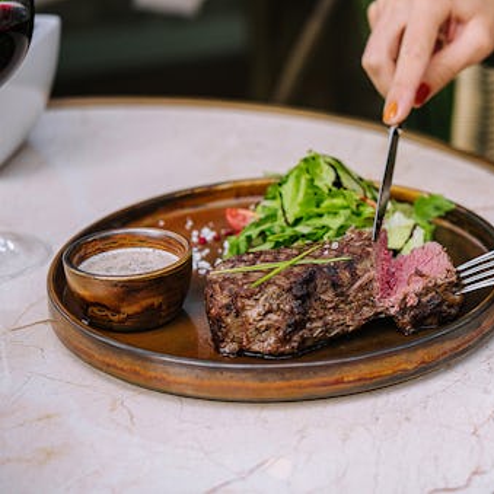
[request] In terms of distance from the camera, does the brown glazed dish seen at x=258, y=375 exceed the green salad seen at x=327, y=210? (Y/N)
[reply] N
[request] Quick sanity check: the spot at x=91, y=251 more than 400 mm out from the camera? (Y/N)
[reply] Y
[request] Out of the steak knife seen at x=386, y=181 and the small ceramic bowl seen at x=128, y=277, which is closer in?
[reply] the small ceramic bowl
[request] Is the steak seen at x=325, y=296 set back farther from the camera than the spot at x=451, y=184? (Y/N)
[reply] N
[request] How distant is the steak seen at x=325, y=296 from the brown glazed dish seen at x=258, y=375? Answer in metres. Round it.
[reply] approx. 0.06 m
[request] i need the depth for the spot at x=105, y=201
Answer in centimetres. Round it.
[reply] approx. 107 cm
